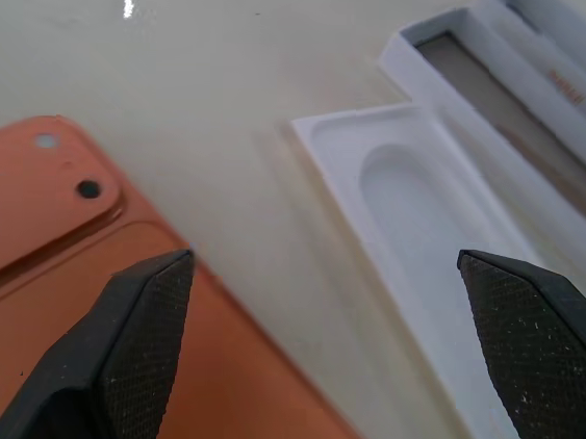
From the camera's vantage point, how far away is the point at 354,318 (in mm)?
150

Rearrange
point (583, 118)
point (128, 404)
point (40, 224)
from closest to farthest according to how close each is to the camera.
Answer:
1. point (128, 404)
2. point (40, 224)
3. point (583, 118)

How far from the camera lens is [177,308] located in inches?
3.49

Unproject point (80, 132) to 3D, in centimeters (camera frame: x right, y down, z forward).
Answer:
(-7.4, -3.0, 14.2)

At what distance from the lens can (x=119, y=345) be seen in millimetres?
61

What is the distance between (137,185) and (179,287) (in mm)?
70

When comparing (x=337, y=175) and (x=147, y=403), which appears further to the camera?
(x=337, y=175)

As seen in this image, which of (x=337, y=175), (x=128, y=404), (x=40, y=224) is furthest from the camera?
(x=337, y=175)

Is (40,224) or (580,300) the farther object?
(40,224)

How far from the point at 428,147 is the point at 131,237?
0.515 feet

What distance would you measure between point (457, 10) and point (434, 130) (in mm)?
100

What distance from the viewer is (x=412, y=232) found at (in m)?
0.18

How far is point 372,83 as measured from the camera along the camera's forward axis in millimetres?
230

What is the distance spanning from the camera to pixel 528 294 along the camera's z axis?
0.07 meters

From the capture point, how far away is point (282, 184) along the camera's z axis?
0.17 meters

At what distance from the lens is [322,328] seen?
0.472 ft

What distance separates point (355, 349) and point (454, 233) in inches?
3.18

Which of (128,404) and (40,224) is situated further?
(40,224)

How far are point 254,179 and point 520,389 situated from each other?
0.12 m

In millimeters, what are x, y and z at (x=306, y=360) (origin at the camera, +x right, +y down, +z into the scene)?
(4, 47, 135)

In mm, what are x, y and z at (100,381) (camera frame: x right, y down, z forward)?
(-27, 22, 56)

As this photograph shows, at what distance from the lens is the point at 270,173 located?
0.563 ft
